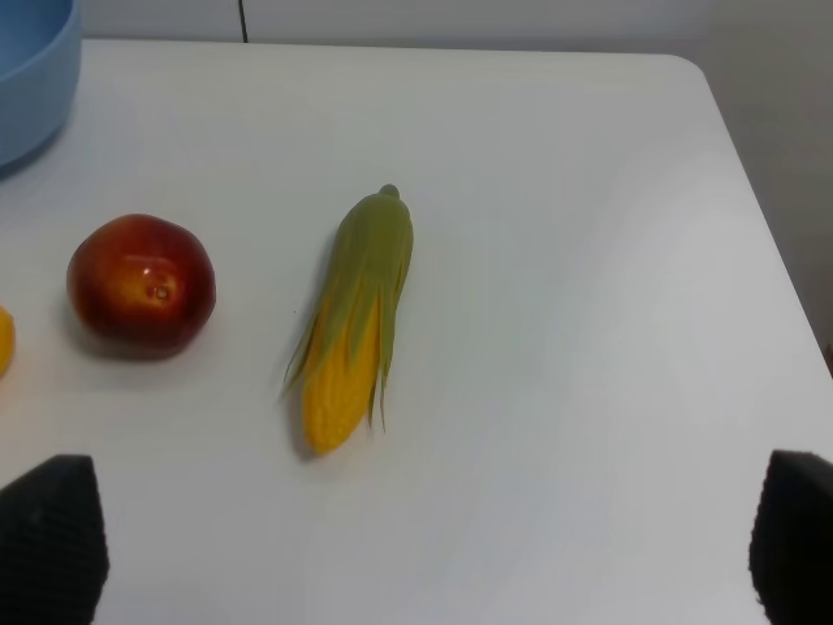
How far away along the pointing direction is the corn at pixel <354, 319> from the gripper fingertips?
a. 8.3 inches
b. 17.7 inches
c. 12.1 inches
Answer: c. 12.1 inches
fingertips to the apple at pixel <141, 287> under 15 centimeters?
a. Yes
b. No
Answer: b. No
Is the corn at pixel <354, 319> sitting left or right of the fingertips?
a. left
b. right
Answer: a. left
